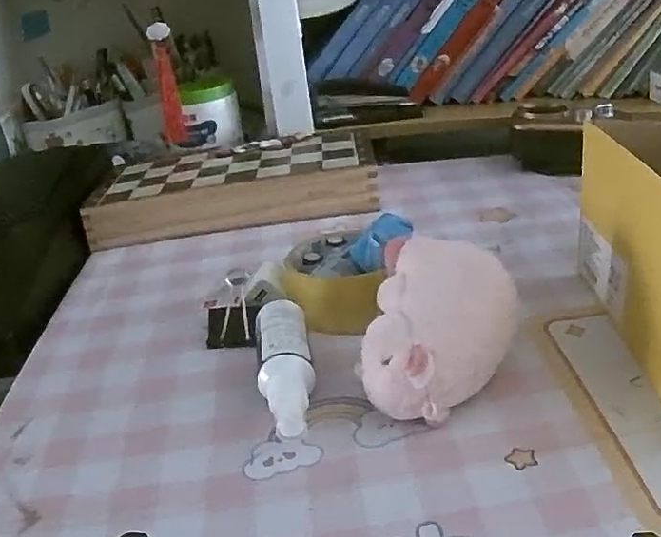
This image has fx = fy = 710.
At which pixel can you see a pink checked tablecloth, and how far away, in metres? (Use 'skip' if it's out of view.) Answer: (242, 527), 0.320 metres
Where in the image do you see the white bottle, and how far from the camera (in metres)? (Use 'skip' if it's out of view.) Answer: (283, 352), 0.400 metres
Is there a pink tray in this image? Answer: No
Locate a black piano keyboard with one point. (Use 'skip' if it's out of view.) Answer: skip
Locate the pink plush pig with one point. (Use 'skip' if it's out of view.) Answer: (437, 339)
